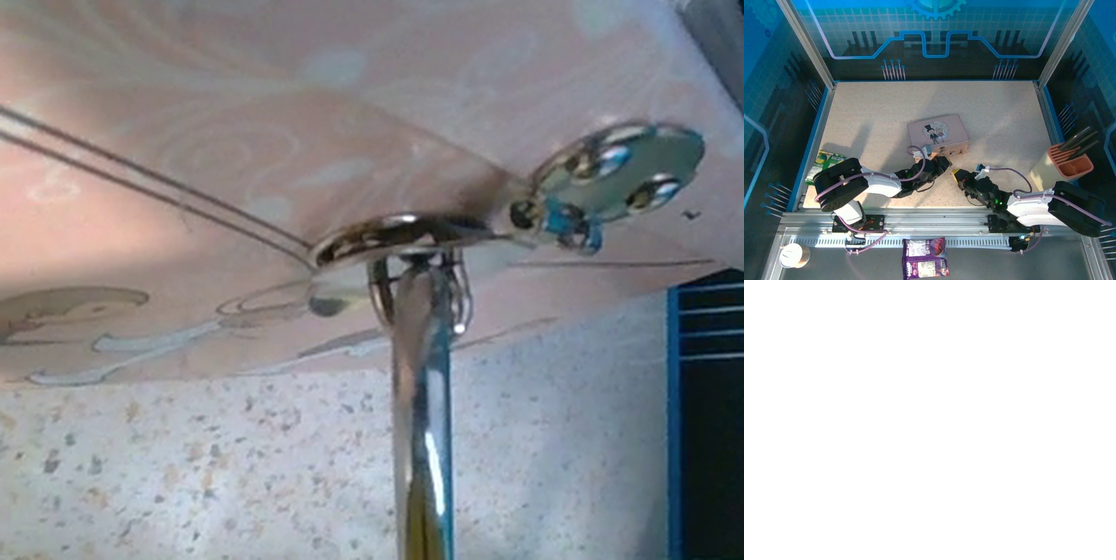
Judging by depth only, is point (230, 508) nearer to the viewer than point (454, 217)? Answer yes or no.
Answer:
no
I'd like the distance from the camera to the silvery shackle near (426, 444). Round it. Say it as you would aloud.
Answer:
seven centimetres
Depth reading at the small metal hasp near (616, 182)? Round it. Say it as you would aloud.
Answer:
seven centimetres
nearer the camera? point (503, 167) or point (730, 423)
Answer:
point (503, 167)
